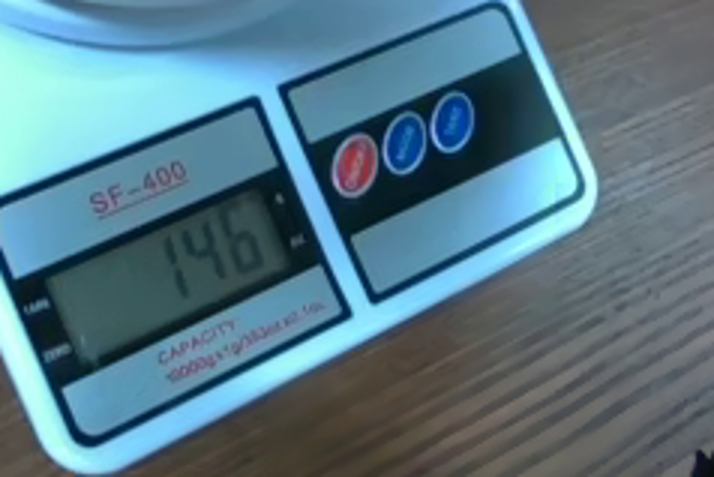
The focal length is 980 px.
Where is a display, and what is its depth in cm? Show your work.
Location: (169, 277)
Edge pixels: (63, 324), (274, 224)
Apparent span = sqrt((274 - 63)^2 + (324 - 224)^2) = 233 px
Actual span ≈ 5.2 cm
Depth = focal length * actual span / apparent span = 980 * 5.2 / 233 = 21.9 cm
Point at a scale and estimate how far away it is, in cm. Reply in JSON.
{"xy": [238, 178], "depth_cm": 22.3}
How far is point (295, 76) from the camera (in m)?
0.231
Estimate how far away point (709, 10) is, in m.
0.297
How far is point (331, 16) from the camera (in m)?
0.237
